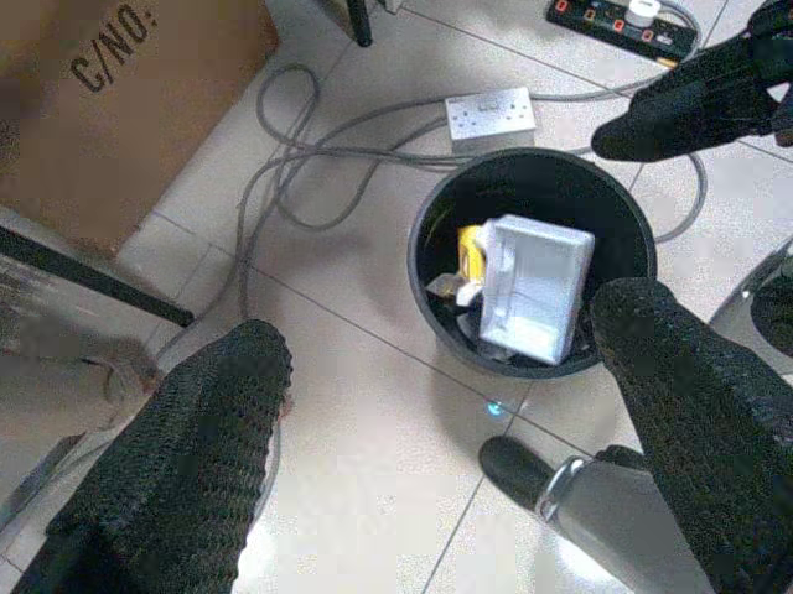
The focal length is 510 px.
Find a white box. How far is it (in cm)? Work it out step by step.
Position in the image: (533, 291)
Edges: (486, 279), (581, 301)
Size in pixels = sqrt((581 - 486)^2 + (301 - 279)^2) = 98 px
True size ≈ 10.4 cm
Depth = focal length * true size / size in pixels = 510 * 10.4 / 98 = 54.1 cm
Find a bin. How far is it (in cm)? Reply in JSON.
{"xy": [436, 217], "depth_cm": 55.7}
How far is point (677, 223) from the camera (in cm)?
74.2
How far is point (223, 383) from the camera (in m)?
0.076
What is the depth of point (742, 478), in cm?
6.0
